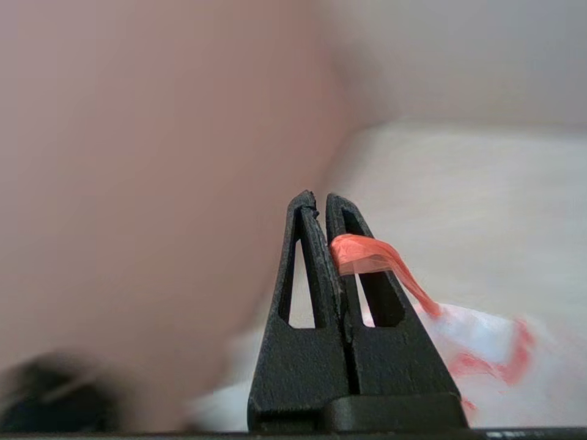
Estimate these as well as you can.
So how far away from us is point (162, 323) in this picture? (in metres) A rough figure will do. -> I'd estimate 0.92 meters.
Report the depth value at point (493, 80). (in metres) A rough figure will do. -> 1.10 meters from the camera.
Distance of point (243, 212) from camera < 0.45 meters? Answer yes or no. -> No.
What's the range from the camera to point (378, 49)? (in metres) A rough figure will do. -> Looks like 1.21 meters.
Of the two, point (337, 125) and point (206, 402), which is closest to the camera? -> Should be point (206, 402).
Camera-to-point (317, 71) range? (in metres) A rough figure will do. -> Roughly 1.20 meters.
